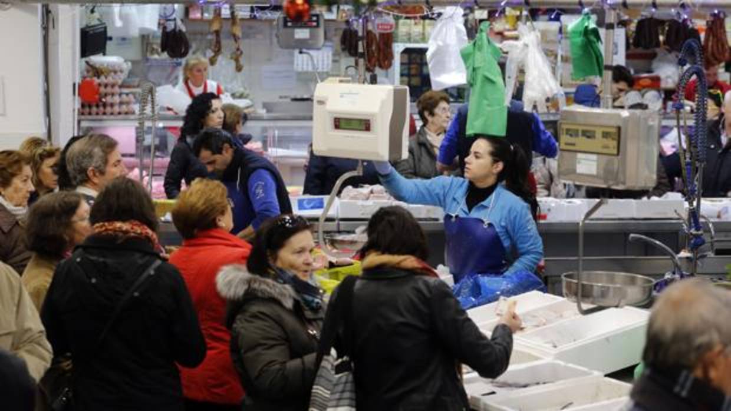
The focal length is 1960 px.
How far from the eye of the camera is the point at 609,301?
756cm

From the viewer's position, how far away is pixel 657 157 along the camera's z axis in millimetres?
6722

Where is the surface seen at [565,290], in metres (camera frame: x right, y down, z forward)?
(0.79, 0.34, 7.77)

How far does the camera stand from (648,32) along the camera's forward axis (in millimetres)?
13574

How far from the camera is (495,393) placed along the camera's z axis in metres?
6.92

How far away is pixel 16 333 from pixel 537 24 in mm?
10958

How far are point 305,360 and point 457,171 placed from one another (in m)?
4.84

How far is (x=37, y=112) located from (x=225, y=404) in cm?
610

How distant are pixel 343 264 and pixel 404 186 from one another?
0.58 m

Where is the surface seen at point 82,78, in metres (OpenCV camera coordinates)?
(-2.27, -1.02, 15.66)

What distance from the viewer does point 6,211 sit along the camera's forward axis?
8.79 metres

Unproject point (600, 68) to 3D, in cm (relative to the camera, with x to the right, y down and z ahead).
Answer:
(95, -55, 788)

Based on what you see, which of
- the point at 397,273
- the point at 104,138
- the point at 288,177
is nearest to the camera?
the point at 397,273

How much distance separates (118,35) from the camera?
672 inches

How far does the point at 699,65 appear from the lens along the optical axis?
25.0 feet

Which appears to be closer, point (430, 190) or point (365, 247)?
point (365, 247)

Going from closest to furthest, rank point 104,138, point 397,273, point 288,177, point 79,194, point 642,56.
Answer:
1. point 397,273
2. point 79,194
3. point 104,138
4. point 288,177
5. point 642,56

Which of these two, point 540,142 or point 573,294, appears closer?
point 573,294

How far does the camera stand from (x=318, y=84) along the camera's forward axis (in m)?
7.63

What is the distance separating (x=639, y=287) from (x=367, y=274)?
1686mm

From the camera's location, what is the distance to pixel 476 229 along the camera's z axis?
9143 mm

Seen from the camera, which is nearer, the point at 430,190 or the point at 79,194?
the point at 79,194

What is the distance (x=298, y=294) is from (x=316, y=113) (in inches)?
40.0
